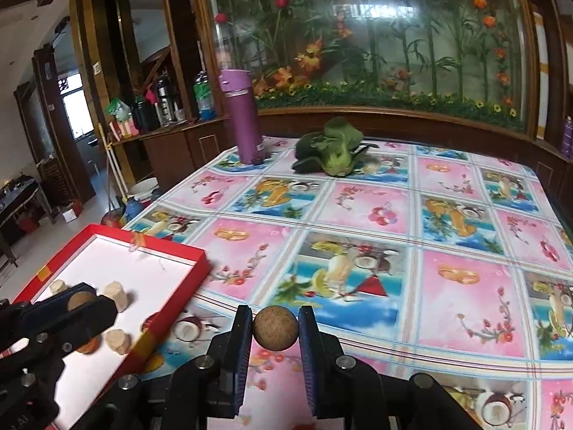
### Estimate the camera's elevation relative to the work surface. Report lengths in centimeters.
about 19.3 centimetres

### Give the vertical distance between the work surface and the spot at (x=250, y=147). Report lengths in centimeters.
about 3.5 centimetres

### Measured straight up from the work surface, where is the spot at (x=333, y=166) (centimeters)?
about 2.5 centimetres

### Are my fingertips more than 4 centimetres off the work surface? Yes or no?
yes

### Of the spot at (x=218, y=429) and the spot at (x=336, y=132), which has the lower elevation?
the spot at (x=218, y=429)

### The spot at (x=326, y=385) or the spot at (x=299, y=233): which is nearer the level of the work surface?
the spot at (x=299, y=233)

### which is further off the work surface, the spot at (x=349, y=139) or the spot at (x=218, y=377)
the spot at (x=218, y=377)

